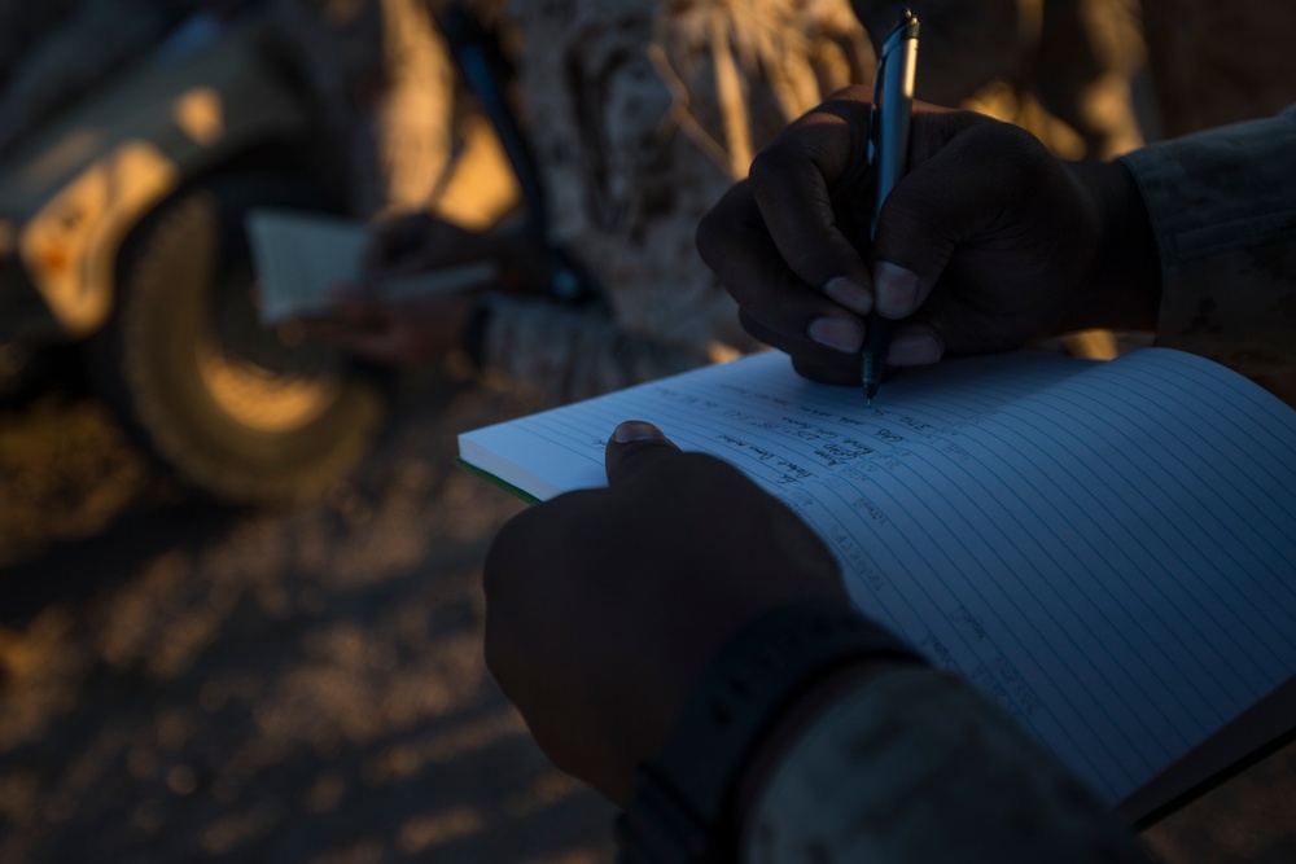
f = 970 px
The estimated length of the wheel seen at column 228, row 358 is 0.8 m.
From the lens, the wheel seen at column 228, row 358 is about 2.8 m away.
